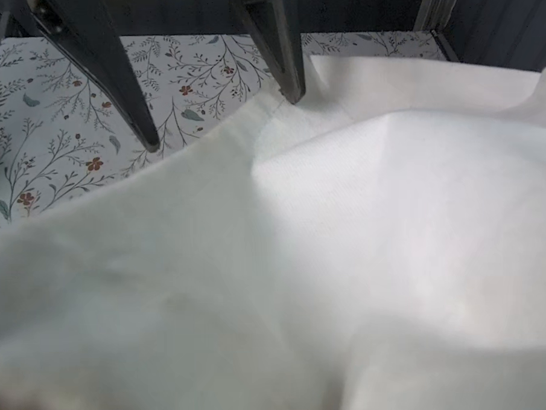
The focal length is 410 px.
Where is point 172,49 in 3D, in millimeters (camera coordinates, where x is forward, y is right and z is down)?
(679, -149, -226)

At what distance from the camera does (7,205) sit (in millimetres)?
516

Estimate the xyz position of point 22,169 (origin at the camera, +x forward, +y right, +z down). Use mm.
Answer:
(543, -284, -38)

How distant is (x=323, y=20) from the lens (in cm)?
78.2

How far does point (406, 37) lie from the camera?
735mm

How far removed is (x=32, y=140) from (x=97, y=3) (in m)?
0.482

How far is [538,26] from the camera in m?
0.543

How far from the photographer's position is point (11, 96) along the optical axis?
0.607 meters

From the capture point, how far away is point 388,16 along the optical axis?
0.789m

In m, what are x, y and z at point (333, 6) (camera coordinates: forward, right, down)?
(0.764, 0.121, -0.352)

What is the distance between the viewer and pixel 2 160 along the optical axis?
550 millimetres

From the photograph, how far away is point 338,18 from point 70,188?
0.545 meters

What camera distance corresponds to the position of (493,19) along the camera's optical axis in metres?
0.637

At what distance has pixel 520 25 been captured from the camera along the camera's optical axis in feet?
1.890
